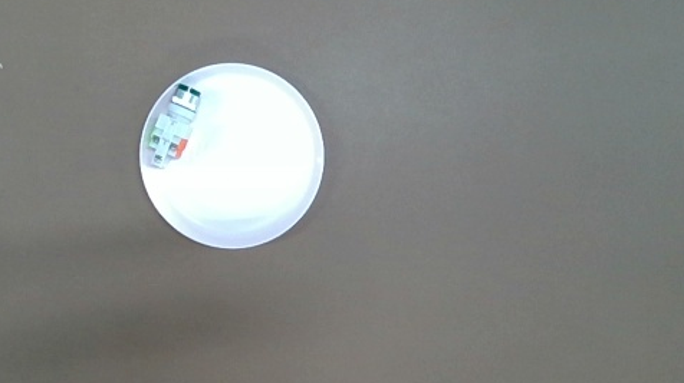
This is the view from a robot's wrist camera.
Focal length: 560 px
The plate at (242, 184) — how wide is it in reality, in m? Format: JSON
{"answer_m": 0.184}
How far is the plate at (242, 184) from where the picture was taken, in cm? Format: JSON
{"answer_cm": 57.6}
